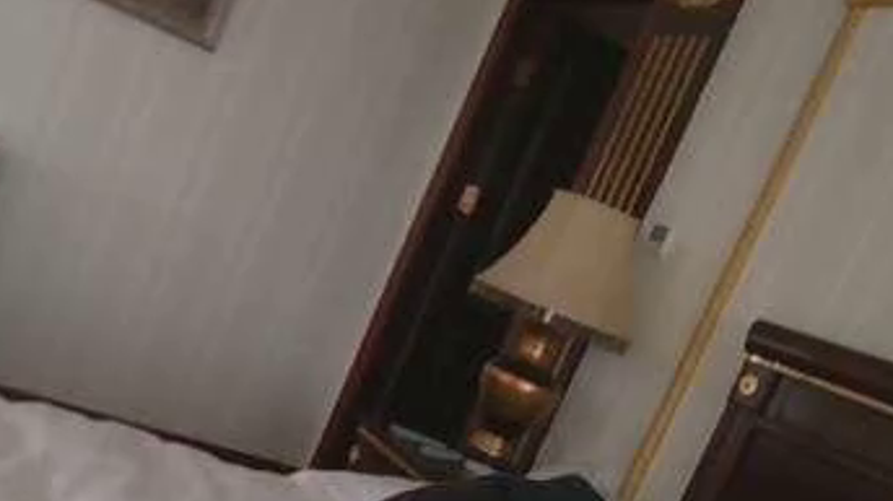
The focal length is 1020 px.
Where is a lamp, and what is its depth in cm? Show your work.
Pixel: (569, 273)
Endpoints: (544, 423), (561, 190)
Apparent size = √((561 - 544)² + (423 - 190)²) = 234 px
True size ≈ 58.8 cm
Depth = focal length · true size / apparent size = 1020 · 58.8 / 234 = 256.3 cm
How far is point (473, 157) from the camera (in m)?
3.62
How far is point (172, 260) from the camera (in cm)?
348.1
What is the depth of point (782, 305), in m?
2.27
